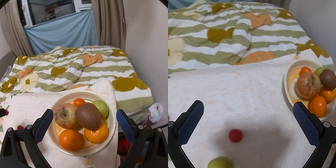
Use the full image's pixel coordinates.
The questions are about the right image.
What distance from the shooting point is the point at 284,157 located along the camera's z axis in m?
0.210

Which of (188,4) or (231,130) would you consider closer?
(231,130)

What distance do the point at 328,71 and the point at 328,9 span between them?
2.548 feet

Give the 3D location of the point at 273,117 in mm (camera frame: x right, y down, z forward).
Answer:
(55, 85, 256)

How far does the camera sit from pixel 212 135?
0.218 meters

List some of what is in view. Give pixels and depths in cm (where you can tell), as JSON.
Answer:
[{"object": "green fruit", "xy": [221, 167]}, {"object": "plate", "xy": [289, 72], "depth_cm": 29.9}, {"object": "pale floral cloth", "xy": [241, 89], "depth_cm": 27.9}, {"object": "small red fruit", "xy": [235, 135], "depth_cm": 20.4}, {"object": "green striped quilt", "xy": [215, 38], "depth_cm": 56.7}]

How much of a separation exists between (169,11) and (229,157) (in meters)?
1.406

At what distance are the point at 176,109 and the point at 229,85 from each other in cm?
16.7

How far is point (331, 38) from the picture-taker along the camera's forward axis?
0.634m

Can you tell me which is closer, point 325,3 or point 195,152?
point 195,152

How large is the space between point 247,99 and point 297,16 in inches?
46.28

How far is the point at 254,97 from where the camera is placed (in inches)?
10.76

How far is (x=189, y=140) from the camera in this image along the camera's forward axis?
7.87 inches

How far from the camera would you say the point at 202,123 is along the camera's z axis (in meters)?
0.226

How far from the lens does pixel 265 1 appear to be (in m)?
1.018

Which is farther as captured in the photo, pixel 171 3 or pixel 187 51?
pixel 171 3

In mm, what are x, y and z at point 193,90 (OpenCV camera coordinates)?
(-161, 20, 259)

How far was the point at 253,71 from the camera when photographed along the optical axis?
0.308 m
